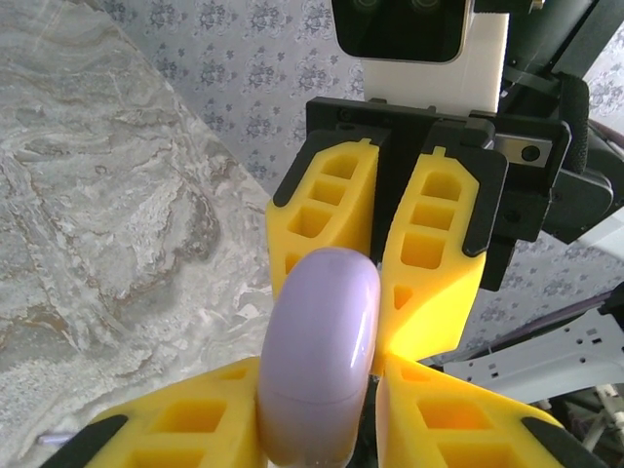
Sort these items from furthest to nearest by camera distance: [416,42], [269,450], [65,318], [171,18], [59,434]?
[171,18]
[65,318]
[59,434]
[416,42]
[269,450]

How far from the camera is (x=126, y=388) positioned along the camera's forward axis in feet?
1.061

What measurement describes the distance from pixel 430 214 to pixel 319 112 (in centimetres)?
6.8

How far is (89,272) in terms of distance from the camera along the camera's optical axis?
34.8cm

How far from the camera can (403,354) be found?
9.4 cm

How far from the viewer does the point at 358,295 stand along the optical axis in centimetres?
7.1

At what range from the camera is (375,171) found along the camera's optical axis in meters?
0.129

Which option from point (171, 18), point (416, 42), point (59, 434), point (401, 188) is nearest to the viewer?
point (416, 42)

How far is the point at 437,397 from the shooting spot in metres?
0.069

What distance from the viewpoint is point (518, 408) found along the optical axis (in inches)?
2.52

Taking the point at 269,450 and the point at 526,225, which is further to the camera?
the point at 526,225

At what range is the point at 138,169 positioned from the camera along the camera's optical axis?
1.499 ft

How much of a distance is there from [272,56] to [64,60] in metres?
0.295

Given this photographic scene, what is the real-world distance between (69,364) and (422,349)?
1.013ft

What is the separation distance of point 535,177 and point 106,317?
34.9cm

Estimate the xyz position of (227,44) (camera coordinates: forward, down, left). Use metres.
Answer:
(0.622, -0.311, 0.146)

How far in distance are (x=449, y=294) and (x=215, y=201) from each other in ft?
1.582

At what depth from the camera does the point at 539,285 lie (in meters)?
0.733

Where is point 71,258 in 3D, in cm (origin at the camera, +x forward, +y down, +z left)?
(34.2, 2.2, 22.1)

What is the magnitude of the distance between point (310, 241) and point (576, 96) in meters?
0.167

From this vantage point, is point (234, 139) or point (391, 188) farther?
point (234, 139)

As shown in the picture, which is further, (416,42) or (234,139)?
(234,139)

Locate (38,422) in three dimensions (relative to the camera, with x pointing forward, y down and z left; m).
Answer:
(0.267, 0.133, 0.196)
